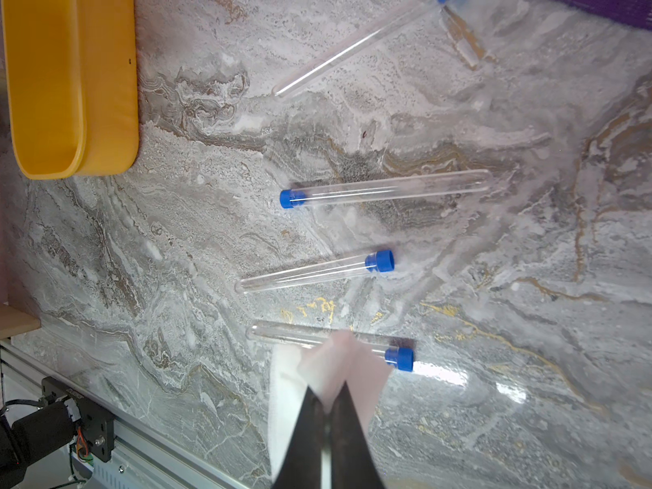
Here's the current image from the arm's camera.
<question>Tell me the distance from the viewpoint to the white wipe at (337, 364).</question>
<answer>Roughly 3 inches.</answer>
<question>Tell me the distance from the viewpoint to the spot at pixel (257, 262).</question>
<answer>Roughly 11 inches.</answer>
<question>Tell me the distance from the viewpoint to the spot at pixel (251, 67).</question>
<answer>Roughly 10 inches.</answer>
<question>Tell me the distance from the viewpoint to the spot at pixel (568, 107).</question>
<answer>Roughly 7 inches.</answer>
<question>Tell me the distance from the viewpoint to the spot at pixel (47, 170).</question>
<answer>Roughly 13 inches.</answer>
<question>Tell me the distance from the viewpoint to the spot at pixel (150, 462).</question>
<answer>Roughly 15 inches.</answer>
